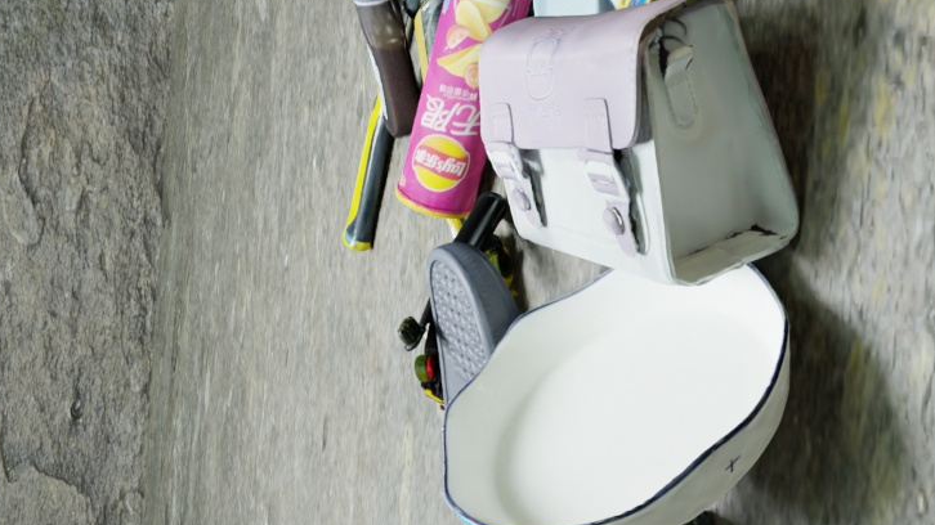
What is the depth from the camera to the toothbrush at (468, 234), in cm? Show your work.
Edges: (499, 194), (404, 348)
Physical span across the line of sight ~ 13.4 cm
Span in pixels = sqrt((499 - 404)**2 + (348 - 194)**2) = 181 px
Focal length ~ 1180 px
Depth = focal length * physical span / span in pixels = 1180 * 13.4 / 181 = 87.4 cm
